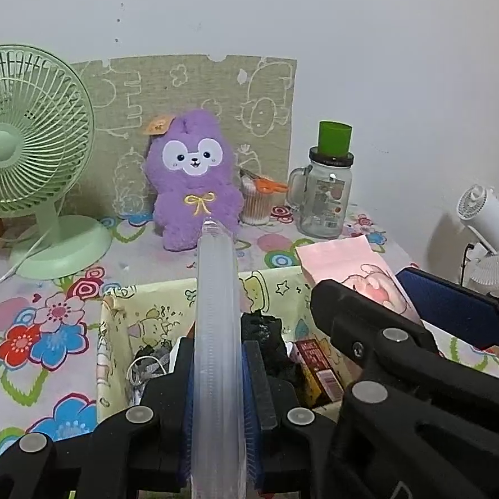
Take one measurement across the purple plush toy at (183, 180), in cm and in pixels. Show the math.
Physical span ≈ 12.6 cm
Endpoints: (154, 187), (234, 170)
Span in the image = √((234 − 154)² + (187 − 170)²) = 82 px
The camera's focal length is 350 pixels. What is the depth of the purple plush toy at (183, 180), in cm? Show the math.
Distance = focal length × physical span ÷ span in the image = 350 × 12.6 ÷ 82 = 53.8 cm
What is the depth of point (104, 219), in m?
0.611
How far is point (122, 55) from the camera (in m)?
0.475
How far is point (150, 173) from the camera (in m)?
0.517
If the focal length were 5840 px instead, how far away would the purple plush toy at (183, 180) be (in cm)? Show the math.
Distance = focal length × physical span ÷ span in the image = 5840 × 12.6 ÷ 82 = 897.4 cm
